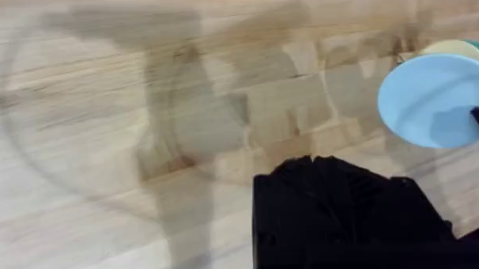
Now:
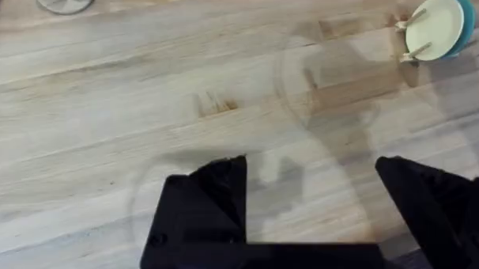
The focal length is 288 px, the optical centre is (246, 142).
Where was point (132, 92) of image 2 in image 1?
[27, 149]
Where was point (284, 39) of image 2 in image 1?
[267, 66]
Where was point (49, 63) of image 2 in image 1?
out of view
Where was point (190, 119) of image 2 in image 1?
[129, 184]
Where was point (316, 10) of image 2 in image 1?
[314, 25]
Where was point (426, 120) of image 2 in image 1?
[401, 167]
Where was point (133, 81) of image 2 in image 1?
[26, 131]
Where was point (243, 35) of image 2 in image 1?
[210, 58]
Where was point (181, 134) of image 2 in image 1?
[114, 205]
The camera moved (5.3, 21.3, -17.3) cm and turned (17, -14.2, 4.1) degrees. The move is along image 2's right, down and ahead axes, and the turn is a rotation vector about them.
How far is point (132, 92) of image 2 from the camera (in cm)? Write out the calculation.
Same point in image 1: (27, 149)
Lens distortion: small
With the camera's turn undone = (27, 149) rotated by (-17, 14.2, -4.1) degrees = (119, 243)
Shift in y = 243 - 92 = 151 px
Pixels from centre = 243 - 142 = 101 px
Depth = (focal length * move down - pixels from centre * move ahead) / shift = (288 * 21.3 - 101 * (-17.3)) / 151 = (6134.4 - (-1747.3)) / 151 = 7881.7 / 151 = 52.2 cm
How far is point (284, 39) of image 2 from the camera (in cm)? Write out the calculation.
Same point in image 1: (267, 66)
Lens distortion: small
With the camera's turn undone = (267, 66) rotated by (-17, 14.2, -4.1) degrees = (337, 148)
Shift in y = 148 - 39 = 109 px
Pixels from centre = 148 - 142 = 6 px
Depth = (focal length * move down - pixels from centre * move ahead) / shift = (288 * 21.3 - 6 * (-17.3)) / 109 = (6134.4 - (-103.8)) / 109 = 6238.2 / 109 = 57.2 cm
